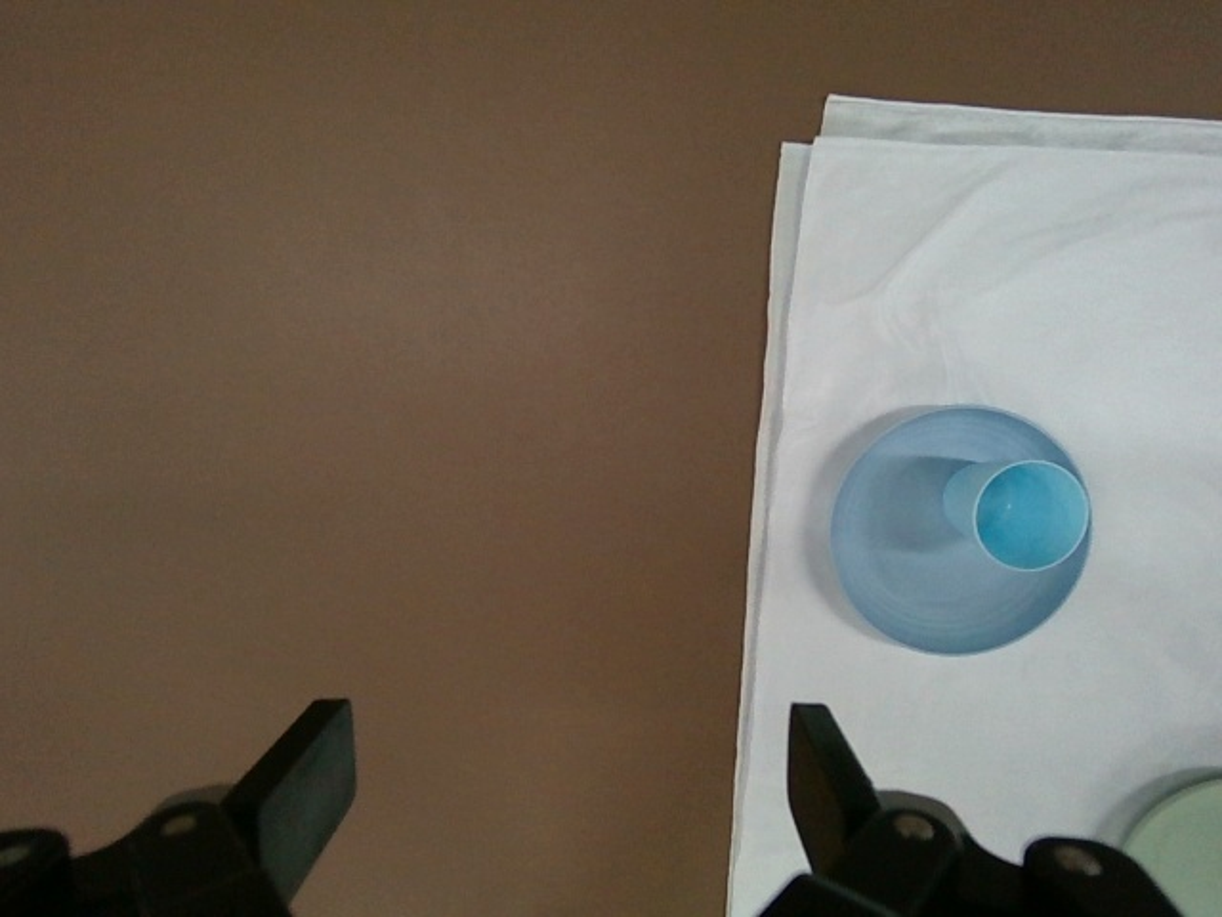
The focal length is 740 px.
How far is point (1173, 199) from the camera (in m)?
0.54
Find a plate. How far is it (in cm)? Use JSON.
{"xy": [894, 560], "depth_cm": 59.2}
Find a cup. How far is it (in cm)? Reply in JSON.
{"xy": [1030, 516], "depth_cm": 54.1}
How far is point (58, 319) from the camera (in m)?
0.63
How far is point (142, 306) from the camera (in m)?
0.62
